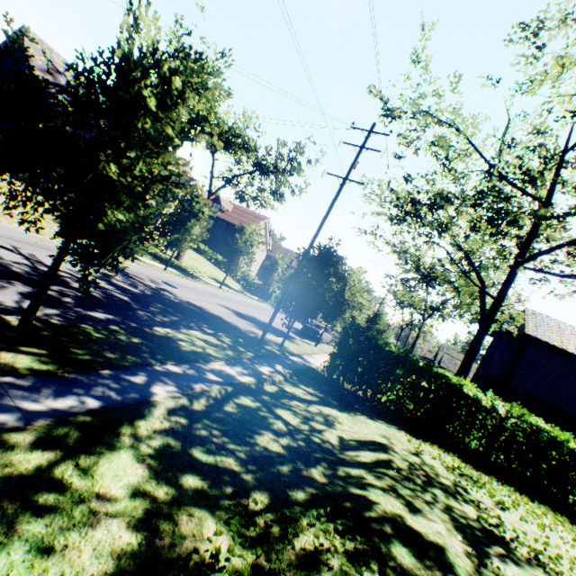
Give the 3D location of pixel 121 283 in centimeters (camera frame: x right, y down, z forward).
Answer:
(-735, -22, 1267)

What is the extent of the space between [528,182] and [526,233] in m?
2.44

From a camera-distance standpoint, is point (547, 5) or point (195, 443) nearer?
point (195, 443)

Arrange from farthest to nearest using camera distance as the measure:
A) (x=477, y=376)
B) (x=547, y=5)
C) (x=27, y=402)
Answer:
(x=477, y=376) > (x=547, y=5) > (x=27, y=402)

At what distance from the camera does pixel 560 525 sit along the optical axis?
845 centimetres

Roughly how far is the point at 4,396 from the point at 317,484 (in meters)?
5.24

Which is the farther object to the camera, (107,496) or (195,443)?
(195,443)

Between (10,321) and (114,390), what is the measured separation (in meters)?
2.63

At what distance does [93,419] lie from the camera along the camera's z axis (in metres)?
4.38

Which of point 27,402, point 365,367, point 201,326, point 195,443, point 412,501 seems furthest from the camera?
point 365,367

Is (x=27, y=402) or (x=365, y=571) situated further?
(x=27, y=402)

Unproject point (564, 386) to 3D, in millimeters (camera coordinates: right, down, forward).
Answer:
(17582, 6261, 18297)

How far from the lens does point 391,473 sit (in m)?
6.77

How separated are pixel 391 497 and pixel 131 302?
10136 mm

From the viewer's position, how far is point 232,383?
26.9 feet

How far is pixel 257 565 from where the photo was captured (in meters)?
3.47

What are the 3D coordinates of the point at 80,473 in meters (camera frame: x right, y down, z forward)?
(-2.59, 2.32, 3.60)

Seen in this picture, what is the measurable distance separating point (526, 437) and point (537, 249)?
25.2ft

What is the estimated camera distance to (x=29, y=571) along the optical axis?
8.23 ft

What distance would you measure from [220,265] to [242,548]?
41329mm

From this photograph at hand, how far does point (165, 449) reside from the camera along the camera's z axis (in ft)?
15.4

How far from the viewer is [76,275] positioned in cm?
1065

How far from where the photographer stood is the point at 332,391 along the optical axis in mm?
13039
